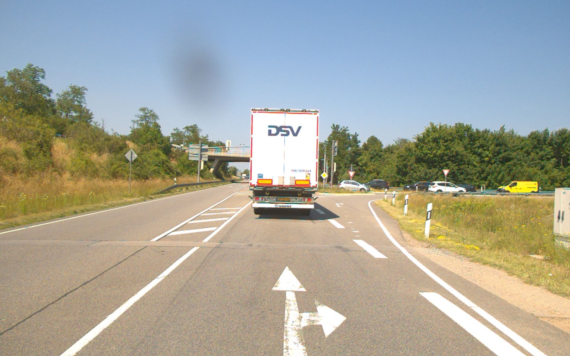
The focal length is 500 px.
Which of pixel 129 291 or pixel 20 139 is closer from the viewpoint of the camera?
pixel 129 291

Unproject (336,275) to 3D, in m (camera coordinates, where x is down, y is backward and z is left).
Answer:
(1.49, -8.07, -0.83)

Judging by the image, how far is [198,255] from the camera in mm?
9708

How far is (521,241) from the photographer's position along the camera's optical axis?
1250cm

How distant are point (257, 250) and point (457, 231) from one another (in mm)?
8468

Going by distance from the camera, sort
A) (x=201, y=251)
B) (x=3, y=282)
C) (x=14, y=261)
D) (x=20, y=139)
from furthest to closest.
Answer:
(x=20, y=139) > (x=201, y=251) > (x=14, y=261) > (x=3, y=282)

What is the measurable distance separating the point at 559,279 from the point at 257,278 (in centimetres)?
468

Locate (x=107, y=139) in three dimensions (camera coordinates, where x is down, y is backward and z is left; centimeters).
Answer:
(-439, -6022, 2116)

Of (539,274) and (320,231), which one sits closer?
(539,274)

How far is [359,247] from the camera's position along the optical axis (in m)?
11.5

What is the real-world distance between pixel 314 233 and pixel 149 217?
722cm

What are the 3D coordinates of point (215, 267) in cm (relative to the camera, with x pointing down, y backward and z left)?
(145, -860, 119)

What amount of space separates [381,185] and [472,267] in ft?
207

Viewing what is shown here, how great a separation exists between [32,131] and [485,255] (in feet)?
105

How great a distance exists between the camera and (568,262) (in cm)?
989

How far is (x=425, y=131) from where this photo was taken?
7958 centimetres

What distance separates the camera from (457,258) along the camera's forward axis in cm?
1021

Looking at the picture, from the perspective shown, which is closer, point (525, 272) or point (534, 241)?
point (525, 272)

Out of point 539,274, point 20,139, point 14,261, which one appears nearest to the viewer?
point 539,274

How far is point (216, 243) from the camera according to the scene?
11.5 m

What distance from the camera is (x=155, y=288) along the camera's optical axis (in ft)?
22.7

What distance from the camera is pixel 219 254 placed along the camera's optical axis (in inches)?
388

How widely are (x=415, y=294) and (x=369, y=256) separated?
3.30 metres
